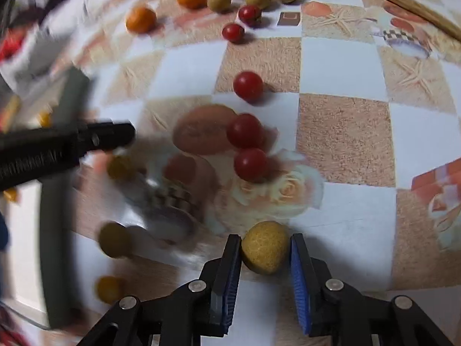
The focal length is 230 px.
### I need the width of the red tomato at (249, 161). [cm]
1.9 centimetres

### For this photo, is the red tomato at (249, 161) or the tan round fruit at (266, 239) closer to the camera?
The tan round fruit

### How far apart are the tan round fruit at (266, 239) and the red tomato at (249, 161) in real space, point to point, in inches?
1.8 inches

